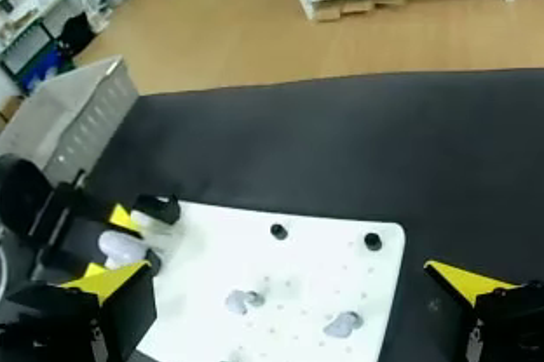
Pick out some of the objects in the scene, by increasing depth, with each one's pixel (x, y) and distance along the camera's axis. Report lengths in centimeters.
gray plastic part: [342, 326], 20.4 cm
black bag: [77, 33], 373.1 cm

